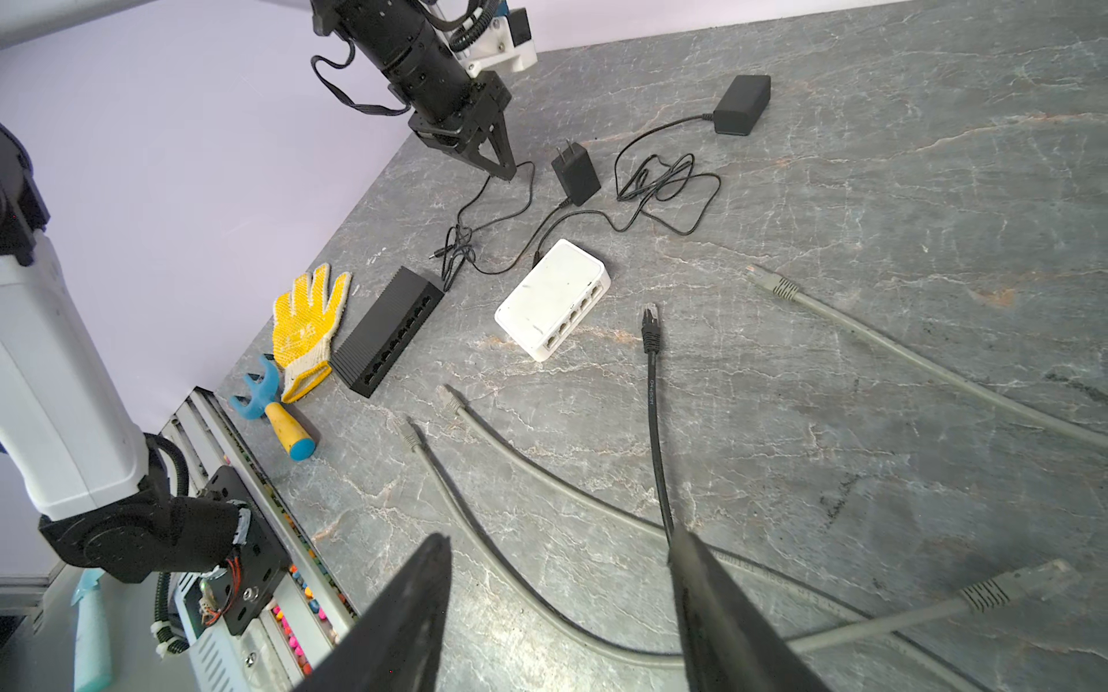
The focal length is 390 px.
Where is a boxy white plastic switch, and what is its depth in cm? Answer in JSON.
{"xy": [567, 282], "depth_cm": 36.3}
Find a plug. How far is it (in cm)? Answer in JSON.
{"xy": [575, 171], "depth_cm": 40.7}
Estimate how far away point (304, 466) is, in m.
0.433
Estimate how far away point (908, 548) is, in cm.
20.9
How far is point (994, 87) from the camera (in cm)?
30.4
